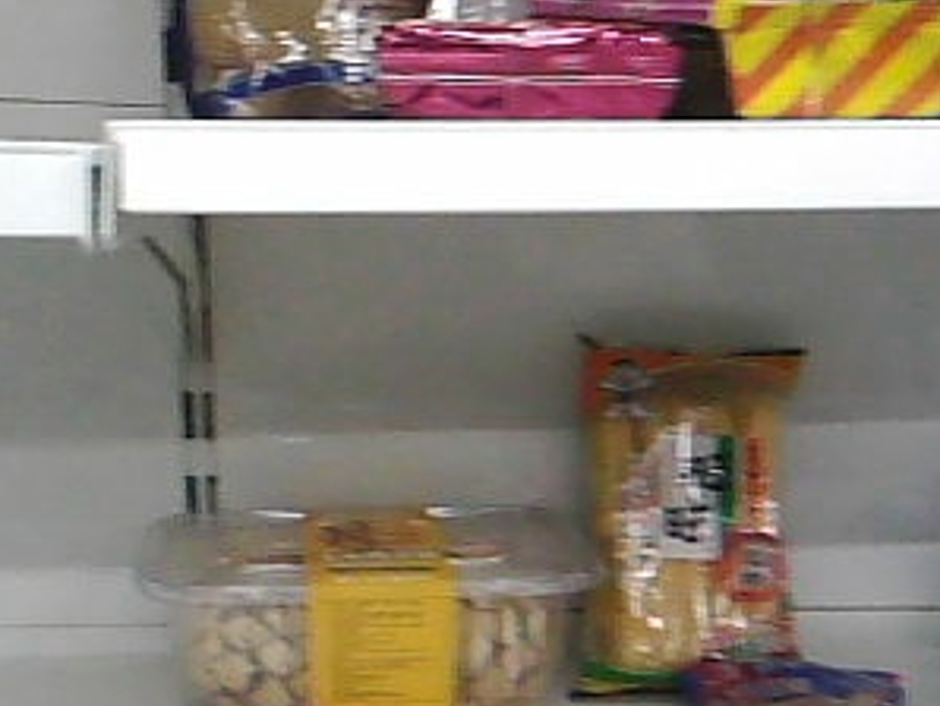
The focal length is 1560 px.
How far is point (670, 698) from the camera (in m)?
0.86
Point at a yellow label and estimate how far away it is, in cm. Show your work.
Location: (383, 575)
Edges: (310, 626), (455, 620)
Apparent span = √((455 − 310)² + (626 − 620)²) = 145 px
Real span ≈ 7.1 cm
Depth = focal length × real span ÷ apparent span = 1560 × 7.1 ÷ 145 = 76.4 cm
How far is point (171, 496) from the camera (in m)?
0.91
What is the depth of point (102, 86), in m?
0.85
